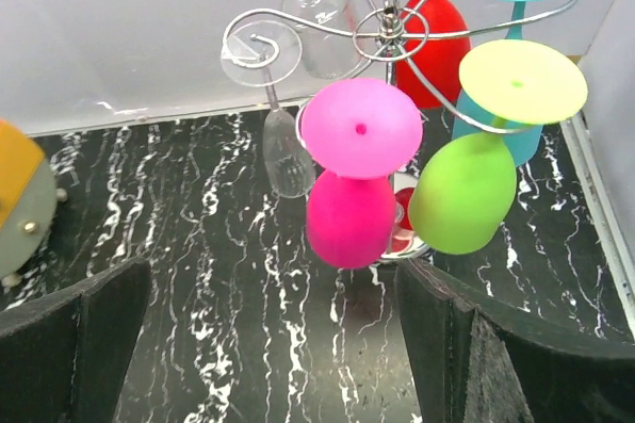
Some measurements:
- In a horizontally flipped copy of this photo, is the pink cup at (349, 213) to the right or left of the green cup at (462, 197)?
- right
- Which way should the camera pan to bring the green cup at (462, 197) to the middle of the frame: left or right?
- right
